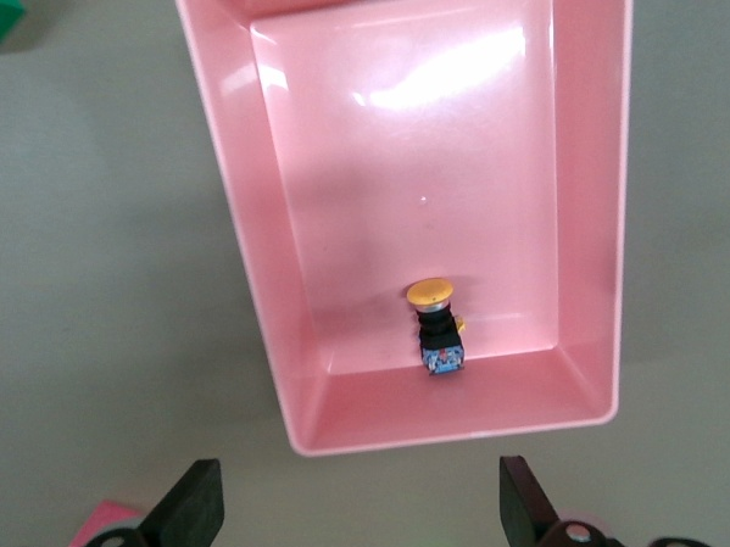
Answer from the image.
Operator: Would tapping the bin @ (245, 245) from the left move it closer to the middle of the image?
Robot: yes
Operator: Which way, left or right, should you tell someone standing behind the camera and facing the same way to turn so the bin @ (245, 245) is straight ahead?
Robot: left
